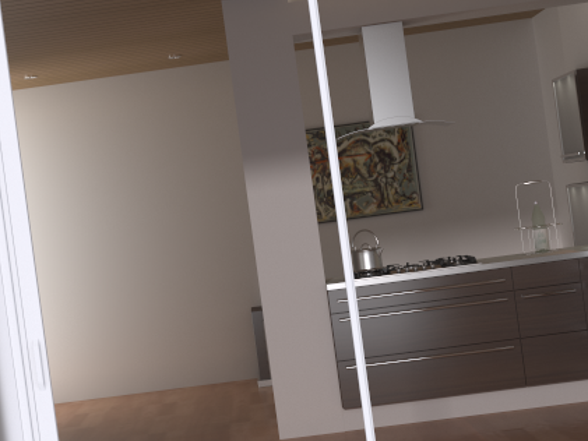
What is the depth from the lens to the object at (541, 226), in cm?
775.8
